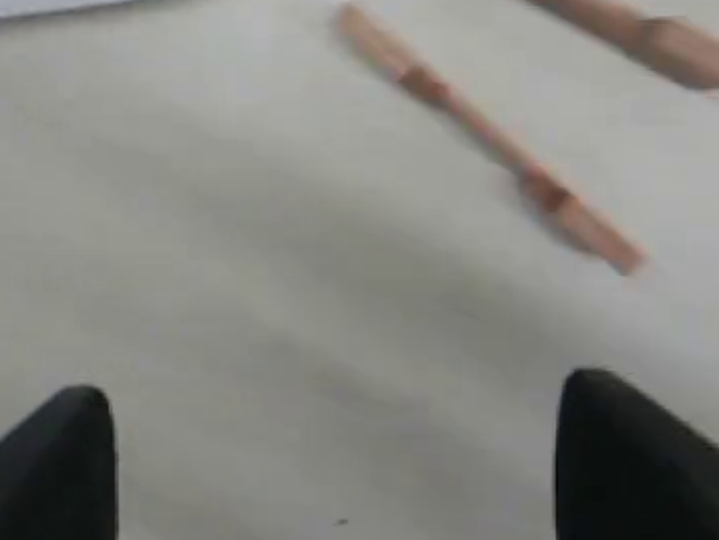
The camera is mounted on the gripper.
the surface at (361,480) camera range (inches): 9.2
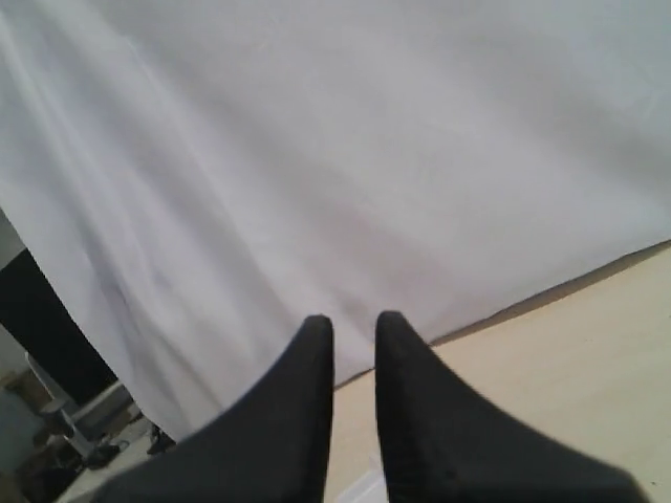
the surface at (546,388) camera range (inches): 21.4
